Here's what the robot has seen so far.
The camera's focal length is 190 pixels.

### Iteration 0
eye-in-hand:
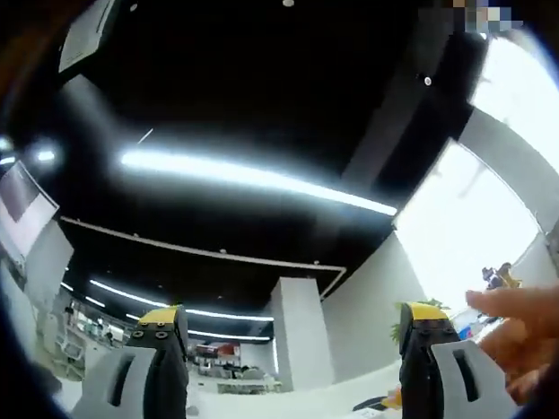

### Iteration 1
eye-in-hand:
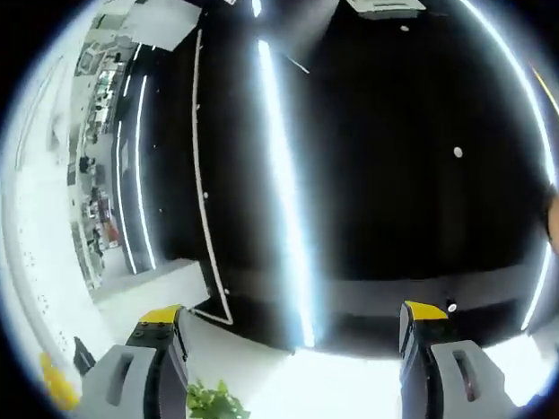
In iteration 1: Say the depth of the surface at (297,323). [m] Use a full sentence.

The camera is separated from the surface at (297,323) by 2.06 meters.

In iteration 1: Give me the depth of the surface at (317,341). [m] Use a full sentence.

The camera is separated from the surface at (317,341) by 1.91 meters.

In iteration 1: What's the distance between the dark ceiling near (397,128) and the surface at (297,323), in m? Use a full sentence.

A straight line from the dark ceiling near (397,128) to the surface at (297,323) would be 2.41 meters long.

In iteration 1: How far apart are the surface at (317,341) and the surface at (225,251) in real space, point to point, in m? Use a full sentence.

Measured in 3D, the distance from the surface at (317,341) to the surface at (225,251) is 1.70 meters.

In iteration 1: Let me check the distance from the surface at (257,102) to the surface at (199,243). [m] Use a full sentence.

The direct distance between the surface at (257,102) and the surface at (199,243) works out to 2.15 meters.

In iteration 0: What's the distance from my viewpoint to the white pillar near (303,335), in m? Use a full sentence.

The depth at the white pillar near (303,335) is 2.48 meters.

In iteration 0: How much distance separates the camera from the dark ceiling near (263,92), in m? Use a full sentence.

The z-distance from the camera to the dark ceiling near (263,92) is 1.42 meters.

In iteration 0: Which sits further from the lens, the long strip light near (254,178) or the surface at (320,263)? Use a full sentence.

Of the surface at (320,263) and the long strip light near (254,178), the one sitting further away is the surface at (320,263).

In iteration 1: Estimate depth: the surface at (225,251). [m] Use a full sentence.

The camera is separated from the surface at (225,251) by 2.50 meters.

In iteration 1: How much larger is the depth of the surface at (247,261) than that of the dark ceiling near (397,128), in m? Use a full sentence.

The surface at (247,261) is more remote from the camera than the dark ceiling near (397,128) by 1.00 meters.

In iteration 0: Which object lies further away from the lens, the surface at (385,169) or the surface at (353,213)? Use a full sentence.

For the surface at (385,169) versus the surface at (353,213), the deeper object is the surface at (353,213).

